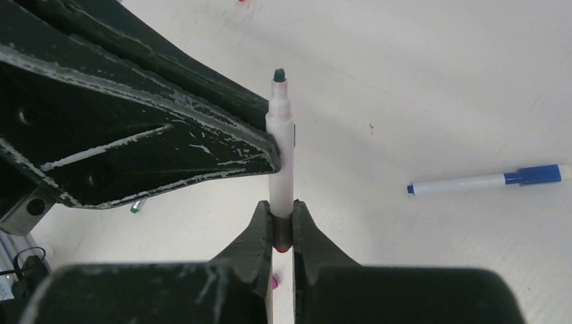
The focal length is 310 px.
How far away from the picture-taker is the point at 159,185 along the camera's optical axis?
0.363 ft

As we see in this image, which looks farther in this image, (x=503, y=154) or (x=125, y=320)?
(x=503, y=154)

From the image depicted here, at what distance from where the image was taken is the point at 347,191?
0.297 metres

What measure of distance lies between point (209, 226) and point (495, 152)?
29.1 cm

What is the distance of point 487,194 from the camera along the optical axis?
0.248 metres

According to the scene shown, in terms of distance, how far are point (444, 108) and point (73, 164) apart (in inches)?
10.89

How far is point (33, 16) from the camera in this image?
8.3 centimetres

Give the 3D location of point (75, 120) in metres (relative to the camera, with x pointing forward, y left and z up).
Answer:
(0.098, 0.067, 0.013)

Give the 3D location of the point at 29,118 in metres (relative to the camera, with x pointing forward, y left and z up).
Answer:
(0.095, 0.079, 0.013)

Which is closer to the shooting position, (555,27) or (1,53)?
(1,53)

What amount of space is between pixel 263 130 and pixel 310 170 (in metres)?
0.214

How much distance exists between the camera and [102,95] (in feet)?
0.296

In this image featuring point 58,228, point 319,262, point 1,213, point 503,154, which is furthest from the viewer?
point 58,228

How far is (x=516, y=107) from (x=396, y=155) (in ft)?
0.329

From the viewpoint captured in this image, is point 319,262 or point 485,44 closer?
point 319,262

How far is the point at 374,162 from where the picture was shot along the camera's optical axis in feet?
0.957

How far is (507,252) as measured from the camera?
0.236m

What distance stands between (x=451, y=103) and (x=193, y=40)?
33.3 cm

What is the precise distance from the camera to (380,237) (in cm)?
27.7

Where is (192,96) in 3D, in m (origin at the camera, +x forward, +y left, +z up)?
(0.097, 0.029, 0.020)

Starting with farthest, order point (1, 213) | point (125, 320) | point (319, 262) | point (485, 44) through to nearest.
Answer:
point (485, 44), point (1, 213), point (319, 262), point (125, 320)

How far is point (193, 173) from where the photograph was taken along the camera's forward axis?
0.357 ft

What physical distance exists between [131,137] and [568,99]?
12.00 inches
